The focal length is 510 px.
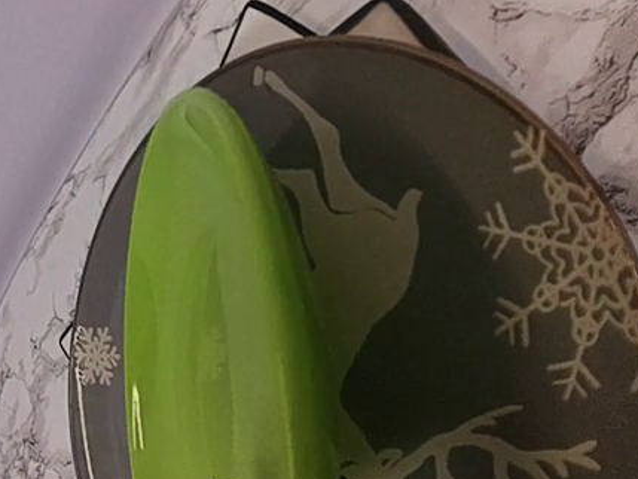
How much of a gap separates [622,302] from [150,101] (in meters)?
0.269

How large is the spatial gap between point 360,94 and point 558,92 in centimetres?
7.1

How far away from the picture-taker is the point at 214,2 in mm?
257

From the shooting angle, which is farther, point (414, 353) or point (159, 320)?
point (159, 320)

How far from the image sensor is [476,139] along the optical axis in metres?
0.100

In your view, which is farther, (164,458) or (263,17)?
(263,17)

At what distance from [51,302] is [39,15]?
20.1cm

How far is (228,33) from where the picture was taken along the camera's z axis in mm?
246

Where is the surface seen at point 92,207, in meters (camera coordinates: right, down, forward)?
(-0.146, -0.021, 0.309)

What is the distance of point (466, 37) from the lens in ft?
0.548

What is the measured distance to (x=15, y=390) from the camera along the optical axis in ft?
1.221

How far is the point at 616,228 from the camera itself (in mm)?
77

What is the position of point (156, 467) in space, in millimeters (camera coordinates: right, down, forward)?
(-55, 79, 159)

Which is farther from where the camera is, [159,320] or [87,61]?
[87,61]

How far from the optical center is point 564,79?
0.475 feet

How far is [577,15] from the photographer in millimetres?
143

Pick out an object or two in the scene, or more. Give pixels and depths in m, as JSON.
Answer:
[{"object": "grey plate", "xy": [501, 323], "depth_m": 0.099}]

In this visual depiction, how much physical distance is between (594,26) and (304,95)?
0.319 feet
